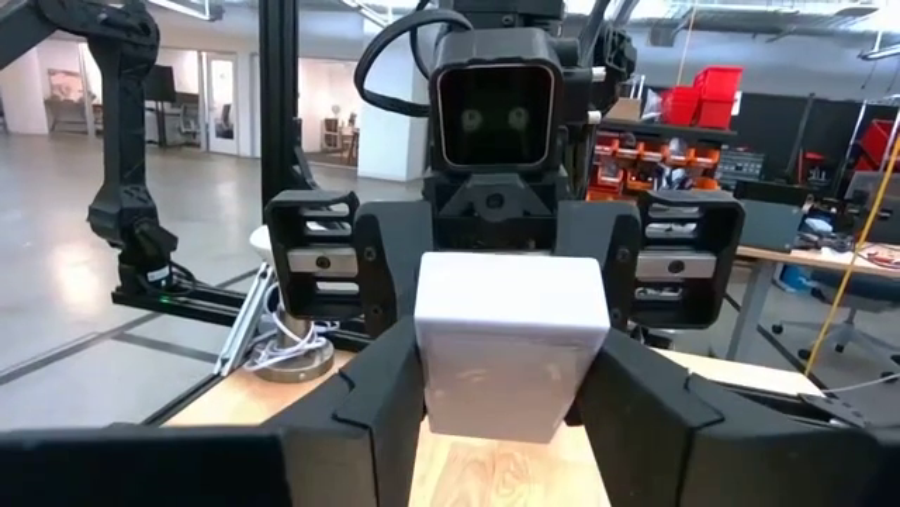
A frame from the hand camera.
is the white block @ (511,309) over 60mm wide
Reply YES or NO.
NO.
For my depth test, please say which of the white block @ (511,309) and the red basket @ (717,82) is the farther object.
The red basket.
